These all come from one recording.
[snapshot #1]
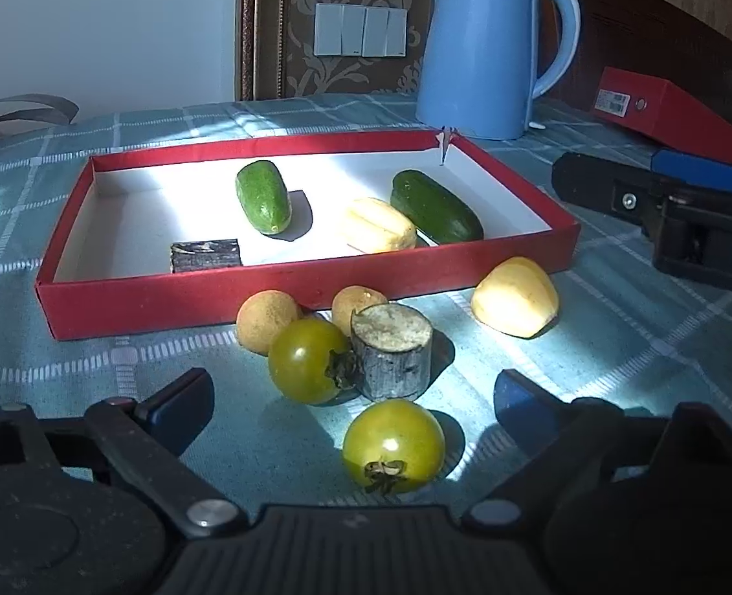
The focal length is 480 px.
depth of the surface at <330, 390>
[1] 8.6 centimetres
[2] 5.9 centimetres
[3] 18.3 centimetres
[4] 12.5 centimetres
3
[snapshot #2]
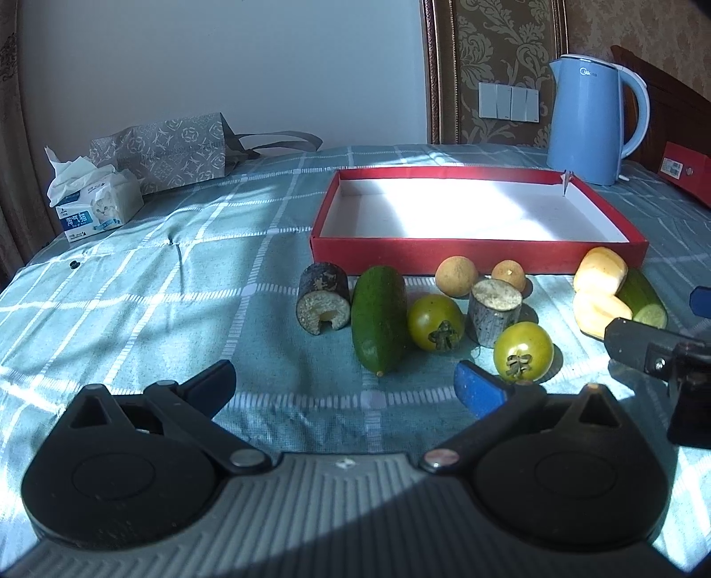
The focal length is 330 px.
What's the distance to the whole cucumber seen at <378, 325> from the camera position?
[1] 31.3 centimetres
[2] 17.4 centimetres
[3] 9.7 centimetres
2
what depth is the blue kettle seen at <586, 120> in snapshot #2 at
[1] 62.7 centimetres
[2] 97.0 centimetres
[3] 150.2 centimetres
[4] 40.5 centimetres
4
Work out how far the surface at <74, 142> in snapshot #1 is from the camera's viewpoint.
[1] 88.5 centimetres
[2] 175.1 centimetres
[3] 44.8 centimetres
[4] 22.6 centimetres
3
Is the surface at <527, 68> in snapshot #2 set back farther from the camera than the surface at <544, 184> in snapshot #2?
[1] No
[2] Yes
2
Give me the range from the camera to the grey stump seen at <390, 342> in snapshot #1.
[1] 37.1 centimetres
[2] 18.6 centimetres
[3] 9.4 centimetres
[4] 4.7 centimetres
2
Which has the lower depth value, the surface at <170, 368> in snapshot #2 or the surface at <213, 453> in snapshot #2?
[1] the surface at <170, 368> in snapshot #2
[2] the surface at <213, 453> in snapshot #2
2
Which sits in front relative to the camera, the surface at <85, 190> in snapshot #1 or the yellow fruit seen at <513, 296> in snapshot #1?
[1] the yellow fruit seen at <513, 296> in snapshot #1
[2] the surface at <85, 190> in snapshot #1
1
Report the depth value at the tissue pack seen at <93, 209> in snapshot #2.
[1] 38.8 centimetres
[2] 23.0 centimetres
1
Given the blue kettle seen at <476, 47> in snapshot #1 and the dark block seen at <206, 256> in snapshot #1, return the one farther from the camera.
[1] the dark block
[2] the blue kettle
2
